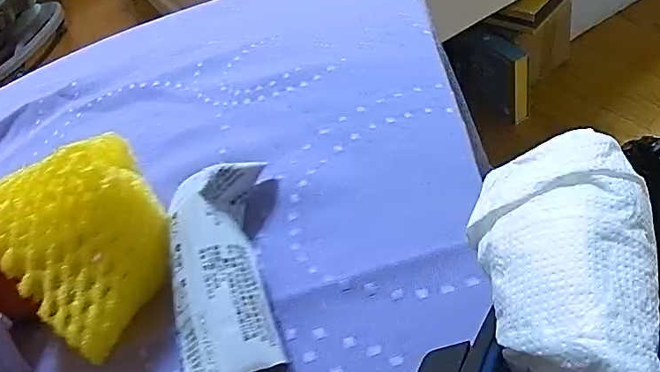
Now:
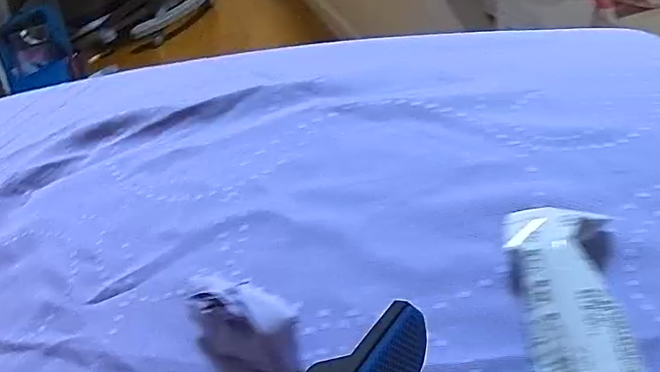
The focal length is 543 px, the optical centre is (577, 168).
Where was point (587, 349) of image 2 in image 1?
[206, 314]
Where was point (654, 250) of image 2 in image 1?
[322, 191]
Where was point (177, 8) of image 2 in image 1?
[33, 40]
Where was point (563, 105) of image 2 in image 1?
[272, 53]
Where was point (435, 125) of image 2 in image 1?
[154, 103]
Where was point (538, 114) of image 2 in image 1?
[246, 67]
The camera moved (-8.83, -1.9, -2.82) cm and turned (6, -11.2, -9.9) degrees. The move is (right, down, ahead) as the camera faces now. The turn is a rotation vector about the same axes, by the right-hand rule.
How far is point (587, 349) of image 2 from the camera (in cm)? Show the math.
In image 1: (206, 314)
Lens distortion: too large to triangulate
Depth by eye ~ 16.5 cm
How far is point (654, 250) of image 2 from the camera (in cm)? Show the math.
In image 1: (322, 191)
Lens distortion: too large to triangulate
Depth by eye ~ 22.1 cm
